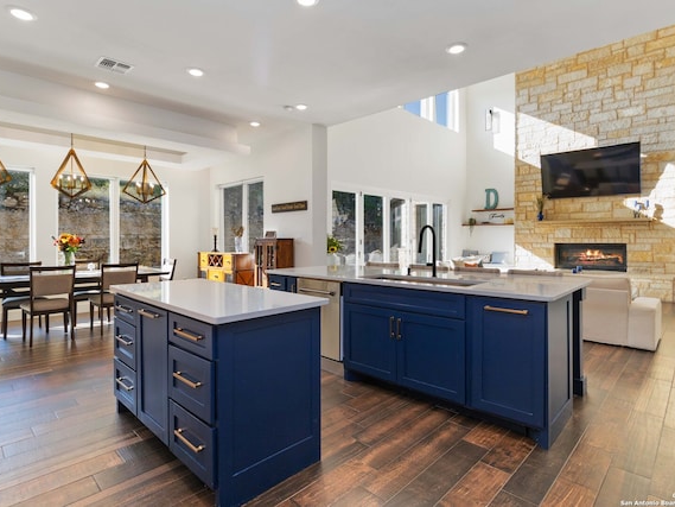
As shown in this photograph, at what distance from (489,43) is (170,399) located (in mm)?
3604

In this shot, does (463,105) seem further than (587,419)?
Yes

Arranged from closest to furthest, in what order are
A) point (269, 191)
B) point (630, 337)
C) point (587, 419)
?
point (587, 419)
point (630, 337)
point (269, 191)

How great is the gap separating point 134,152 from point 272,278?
3.83 m

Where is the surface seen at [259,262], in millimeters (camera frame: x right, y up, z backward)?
(-1221, -147, -6186)

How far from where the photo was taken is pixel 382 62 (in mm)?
3762

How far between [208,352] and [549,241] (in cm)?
861

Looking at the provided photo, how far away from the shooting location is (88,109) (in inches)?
183

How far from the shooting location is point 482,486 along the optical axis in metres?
1.92

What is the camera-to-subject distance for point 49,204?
6.24m

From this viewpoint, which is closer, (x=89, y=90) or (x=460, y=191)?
(x=89, y=90)

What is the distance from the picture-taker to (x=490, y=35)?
3.23 metres

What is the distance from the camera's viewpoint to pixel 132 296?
8.03 feet

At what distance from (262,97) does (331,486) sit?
13.7 ft

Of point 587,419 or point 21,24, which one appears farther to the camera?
point 21,24

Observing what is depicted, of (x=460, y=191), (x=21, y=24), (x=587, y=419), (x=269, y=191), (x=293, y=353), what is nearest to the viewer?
(x=293, y=353)

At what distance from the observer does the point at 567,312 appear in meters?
2.54

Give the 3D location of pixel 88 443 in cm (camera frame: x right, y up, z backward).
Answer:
(-148, -113, -236)

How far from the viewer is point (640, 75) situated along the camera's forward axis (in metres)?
7.47

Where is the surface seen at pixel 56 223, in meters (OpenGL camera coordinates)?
(-4.45, 0.47, -6.32)

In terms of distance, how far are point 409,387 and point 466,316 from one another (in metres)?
0.72

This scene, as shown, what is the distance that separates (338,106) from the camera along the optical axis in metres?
5.00

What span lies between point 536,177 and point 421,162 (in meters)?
2.56
